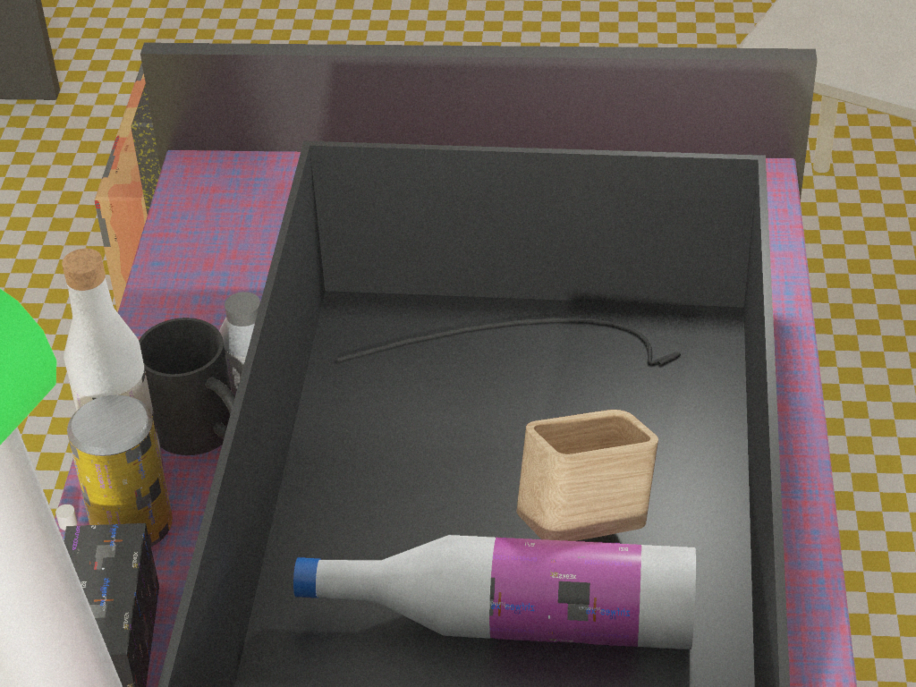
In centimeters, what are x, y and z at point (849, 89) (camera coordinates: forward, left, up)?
(258.4, -55.2, 35.9)

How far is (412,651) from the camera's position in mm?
1393

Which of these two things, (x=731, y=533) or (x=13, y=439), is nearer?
(x=13, y=439)

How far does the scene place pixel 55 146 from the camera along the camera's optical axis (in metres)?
3.321

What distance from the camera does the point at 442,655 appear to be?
1.389m

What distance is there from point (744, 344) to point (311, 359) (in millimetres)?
387

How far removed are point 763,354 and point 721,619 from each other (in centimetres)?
20.6

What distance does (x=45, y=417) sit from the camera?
2.799 m

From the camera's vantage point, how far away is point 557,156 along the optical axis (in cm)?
157.8

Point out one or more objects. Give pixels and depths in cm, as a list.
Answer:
- mug (190, 395): 151.3 cm
- can (120, 464): 140.6 cm

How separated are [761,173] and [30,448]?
153.1 centimetres

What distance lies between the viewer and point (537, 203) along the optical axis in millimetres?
1615

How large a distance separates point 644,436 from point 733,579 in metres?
0.134

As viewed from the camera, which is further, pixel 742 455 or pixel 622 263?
pixel 622 263

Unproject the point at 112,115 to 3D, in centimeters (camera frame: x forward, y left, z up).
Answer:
(338.6, 63.9, 42.1)

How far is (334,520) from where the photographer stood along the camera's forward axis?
149.5 cm

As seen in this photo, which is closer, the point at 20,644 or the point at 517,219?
the point at 20,644

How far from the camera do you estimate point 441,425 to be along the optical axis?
1572 millimetres
